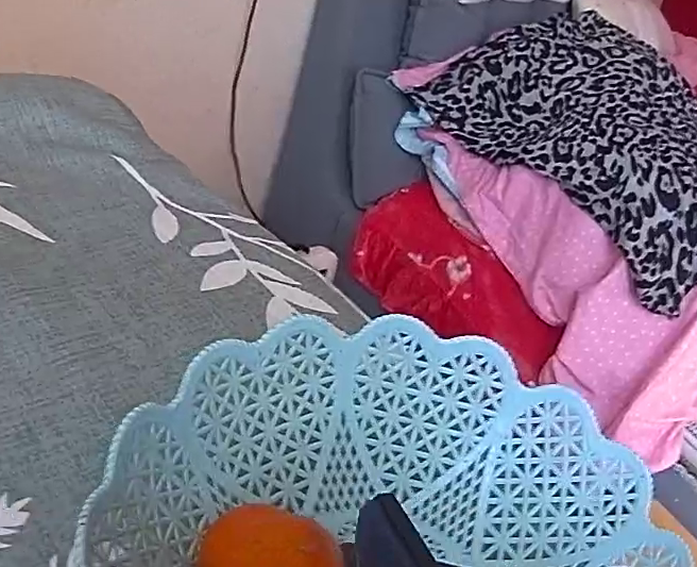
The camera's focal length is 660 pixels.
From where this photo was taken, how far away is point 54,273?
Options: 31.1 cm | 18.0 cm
31.1 cm

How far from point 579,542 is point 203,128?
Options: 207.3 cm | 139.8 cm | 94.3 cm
139.8 cm

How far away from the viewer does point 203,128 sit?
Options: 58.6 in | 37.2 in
58.6 in

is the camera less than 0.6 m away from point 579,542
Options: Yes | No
Yes

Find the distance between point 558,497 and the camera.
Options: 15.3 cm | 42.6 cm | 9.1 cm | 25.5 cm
25.5 cm

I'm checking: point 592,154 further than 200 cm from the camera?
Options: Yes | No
No

